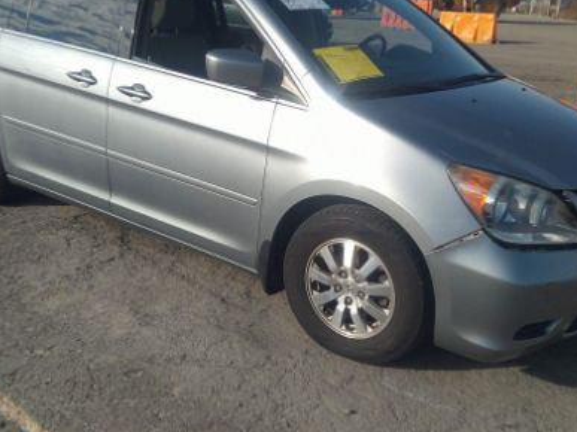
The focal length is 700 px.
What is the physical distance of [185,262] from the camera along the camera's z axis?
4264 millimetres

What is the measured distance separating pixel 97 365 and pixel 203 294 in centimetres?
86

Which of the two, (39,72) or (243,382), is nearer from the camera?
(243,382)

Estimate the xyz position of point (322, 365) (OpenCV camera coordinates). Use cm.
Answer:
(16, 69, 325)

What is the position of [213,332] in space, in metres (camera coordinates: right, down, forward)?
(-0.37, 0.58, 3.49)

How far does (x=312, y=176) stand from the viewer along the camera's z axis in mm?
3149

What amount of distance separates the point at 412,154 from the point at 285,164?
61 cm

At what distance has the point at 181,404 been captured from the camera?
2.91m

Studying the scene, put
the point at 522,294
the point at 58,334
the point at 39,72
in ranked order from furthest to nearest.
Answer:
the point at 39,72
the point at 58,334
the point at 522,294

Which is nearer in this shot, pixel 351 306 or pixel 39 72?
pixel 351 306

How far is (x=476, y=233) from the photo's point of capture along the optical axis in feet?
9.19

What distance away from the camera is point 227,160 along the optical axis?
136 inches

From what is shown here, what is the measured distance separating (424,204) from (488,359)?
27.8 inches

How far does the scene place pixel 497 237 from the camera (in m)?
2.80

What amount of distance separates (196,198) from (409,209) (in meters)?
1.22

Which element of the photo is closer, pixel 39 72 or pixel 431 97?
pixel 431 97

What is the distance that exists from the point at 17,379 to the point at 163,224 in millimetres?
1159

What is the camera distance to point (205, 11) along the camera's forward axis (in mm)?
4193

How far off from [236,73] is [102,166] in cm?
119

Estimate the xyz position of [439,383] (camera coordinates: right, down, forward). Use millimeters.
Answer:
(674, 750, 3149)

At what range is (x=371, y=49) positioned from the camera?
3722 mm

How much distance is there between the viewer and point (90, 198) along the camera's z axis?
13.8ft

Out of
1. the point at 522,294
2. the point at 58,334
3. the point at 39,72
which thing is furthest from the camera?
the point at 39,72
